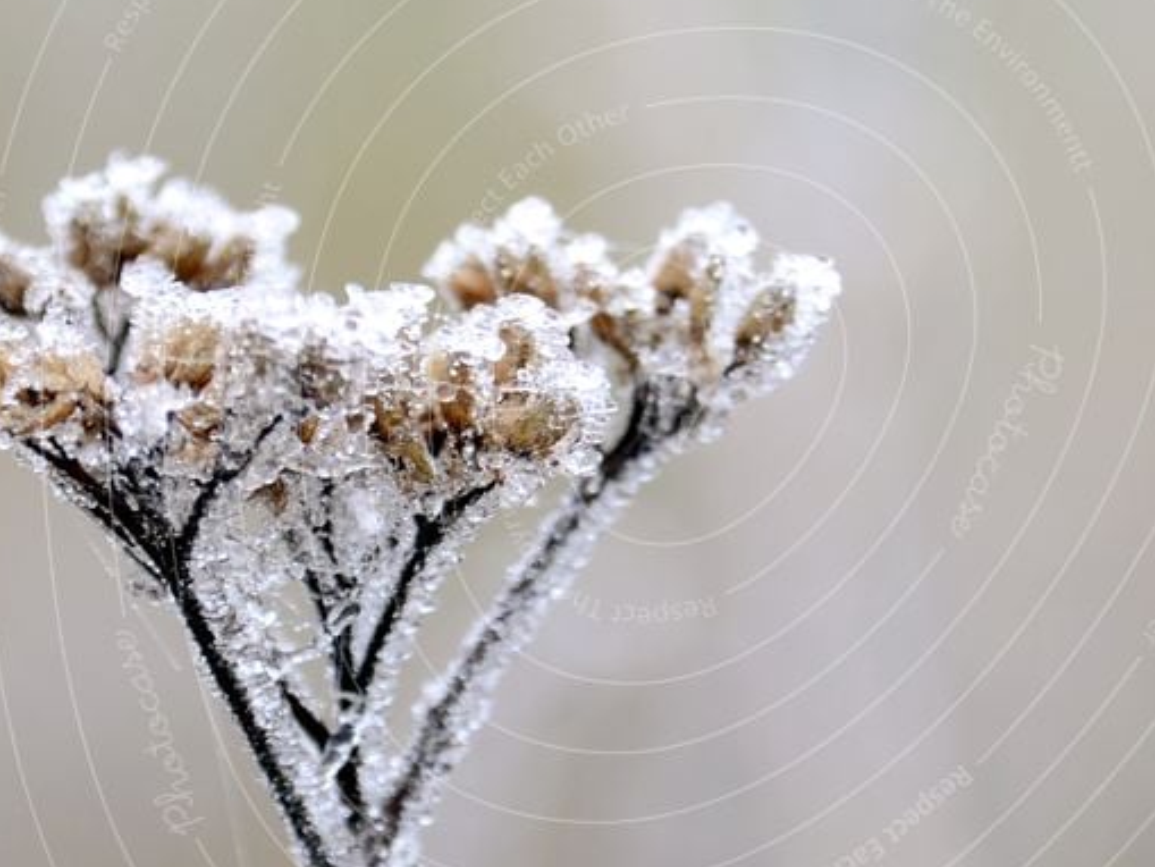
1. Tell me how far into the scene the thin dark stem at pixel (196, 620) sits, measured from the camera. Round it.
0.11 m
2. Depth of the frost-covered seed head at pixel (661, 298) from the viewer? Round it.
0.12 m
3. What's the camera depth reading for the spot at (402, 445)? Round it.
0.11 m
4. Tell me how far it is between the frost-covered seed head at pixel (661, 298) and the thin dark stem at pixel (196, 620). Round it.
0.03 m
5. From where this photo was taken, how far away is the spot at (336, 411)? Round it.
0.11 m
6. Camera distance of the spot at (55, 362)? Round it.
0.11 m
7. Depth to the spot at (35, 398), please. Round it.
0.11 m
